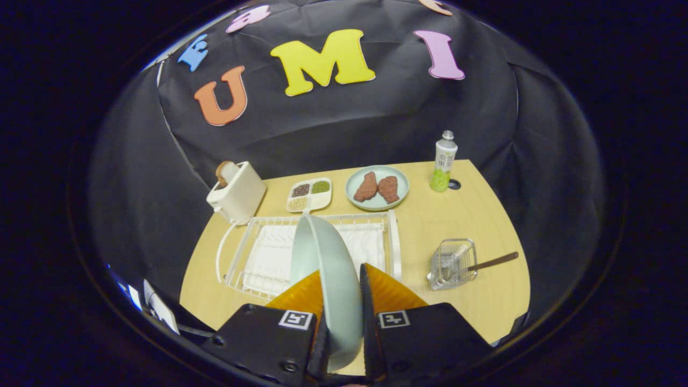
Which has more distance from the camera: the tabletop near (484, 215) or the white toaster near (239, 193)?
the white toaster
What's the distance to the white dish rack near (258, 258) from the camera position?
around 44.6 cm
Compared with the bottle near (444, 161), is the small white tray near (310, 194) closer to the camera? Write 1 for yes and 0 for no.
0
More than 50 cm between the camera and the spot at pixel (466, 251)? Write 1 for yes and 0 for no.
0
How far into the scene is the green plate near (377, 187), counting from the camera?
around 59.1 cm
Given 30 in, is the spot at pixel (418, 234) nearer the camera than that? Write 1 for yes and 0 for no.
1
